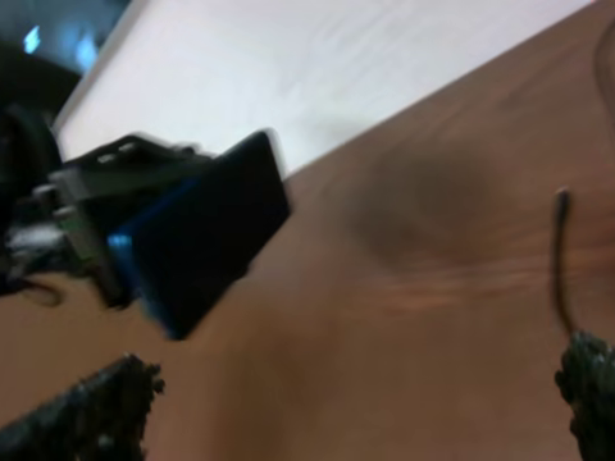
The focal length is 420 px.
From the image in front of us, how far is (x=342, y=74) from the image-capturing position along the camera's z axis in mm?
618

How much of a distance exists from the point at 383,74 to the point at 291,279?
0.328 meters

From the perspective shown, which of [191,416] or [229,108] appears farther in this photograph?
[229,108]

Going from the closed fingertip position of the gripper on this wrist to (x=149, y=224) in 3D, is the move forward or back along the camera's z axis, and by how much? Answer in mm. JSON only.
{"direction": "forward", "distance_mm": 128}

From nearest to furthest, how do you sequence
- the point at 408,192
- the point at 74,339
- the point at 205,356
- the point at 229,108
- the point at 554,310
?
the point at 554,310 → the point at 408,192 → the point at 205,356 → the point at 229,108 → the point at 74,339

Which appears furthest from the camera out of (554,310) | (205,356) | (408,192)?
(205,356)

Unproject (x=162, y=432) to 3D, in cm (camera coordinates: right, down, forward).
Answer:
(-21.6, 30.2, 63.8)

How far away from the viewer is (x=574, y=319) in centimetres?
29.4

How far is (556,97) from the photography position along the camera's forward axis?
1.365 feet

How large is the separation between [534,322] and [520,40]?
382 mm

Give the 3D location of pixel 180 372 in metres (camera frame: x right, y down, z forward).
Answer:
(-0.206, 0.231, 0.695)

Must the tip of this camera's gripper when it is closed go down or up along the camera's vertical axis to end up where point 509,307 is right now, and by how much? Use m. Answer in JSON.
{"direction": "down", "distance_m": 0.031}

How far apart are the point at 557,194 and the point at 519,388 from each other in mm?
177

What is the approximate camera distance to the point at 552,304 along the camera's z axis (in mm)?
312

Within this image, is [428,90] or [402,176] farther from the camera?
[428,90]

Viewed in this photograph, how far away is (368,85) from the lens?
62.2cm

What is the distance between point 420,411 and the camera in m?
0.347

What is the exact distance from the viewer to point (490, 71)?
523 millimetres

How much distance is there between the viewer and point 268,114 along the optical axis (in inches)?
28.21

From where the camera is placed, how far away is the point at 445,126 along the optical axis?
1.738ft

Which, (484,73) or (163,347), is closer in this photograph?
(484,73)

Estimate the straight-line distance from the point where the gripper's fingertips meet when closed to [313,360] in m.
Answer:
0.401

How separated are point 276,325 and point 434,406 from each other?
10.70 inches

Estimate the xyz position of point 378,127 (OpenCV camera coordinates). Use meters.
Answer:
(0.114, -0.163, 0.652)

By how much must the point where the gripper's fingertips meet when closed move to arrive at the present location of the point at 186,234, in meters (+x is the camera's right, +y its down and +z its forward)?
(-0.076, -0.032, 0.148)

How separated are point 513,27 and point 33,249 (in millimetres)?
555

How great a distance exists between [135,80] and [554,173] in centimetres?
66.0
